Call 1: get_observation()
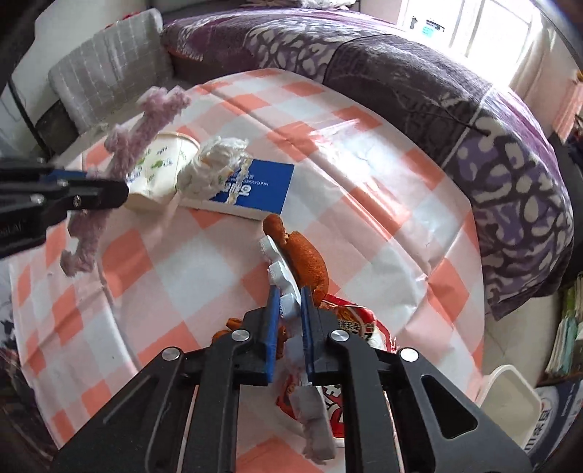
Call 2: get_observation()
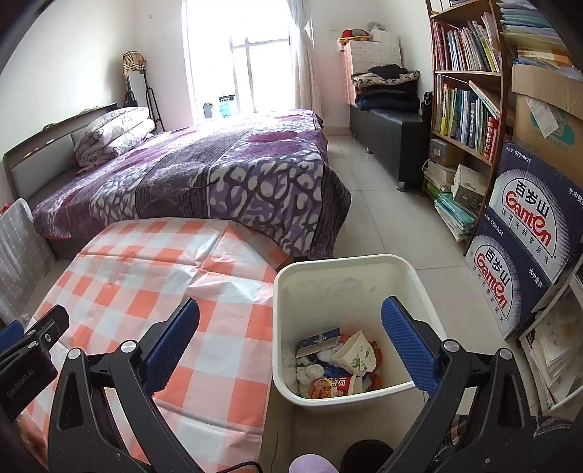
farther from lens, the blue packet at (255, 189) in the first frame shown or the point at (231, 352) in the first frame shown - the blue packet at (255, 189) in the first frame shown
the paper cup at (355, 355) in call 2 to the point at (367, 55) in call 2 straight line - 205.7 cm
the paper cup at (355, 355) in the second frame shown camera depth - 39.0 cm
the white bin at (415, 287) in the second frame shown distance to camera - 30.5 cm
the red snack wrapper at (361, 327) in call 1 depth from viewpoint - 10.8 cm
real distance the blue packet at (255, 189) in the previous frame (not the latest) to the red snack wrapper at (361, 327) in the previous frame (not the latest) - 13.6 cm
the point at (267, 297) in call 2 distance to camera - 32.1 cm
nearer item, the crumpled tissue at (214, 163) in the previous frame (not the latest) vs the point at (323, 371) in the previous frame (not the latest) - the point at (323, 371) in the previous frame (not the latest)
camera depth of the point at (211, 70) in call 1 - 59.7 cm
